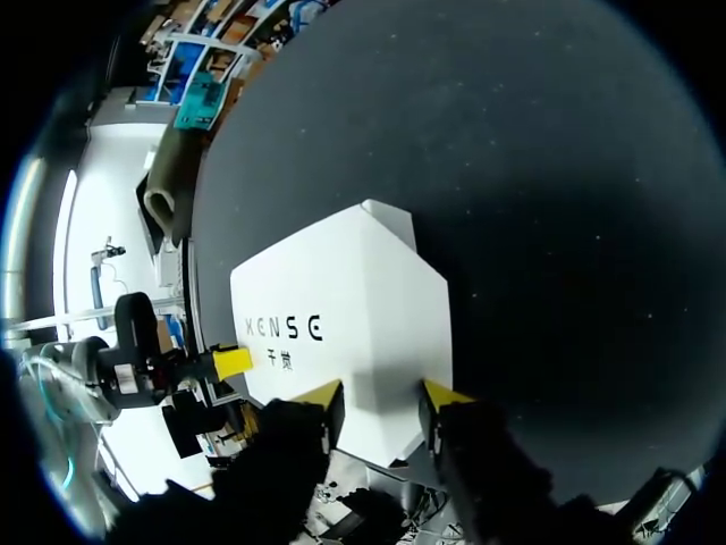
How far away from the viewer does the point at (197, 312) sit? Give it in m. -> approximately 1.027 m
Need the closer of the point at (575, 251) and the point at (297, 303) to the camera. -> the point at (575, 251)
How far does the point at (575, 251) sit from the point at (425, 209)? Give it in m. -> approximately 0.089 m
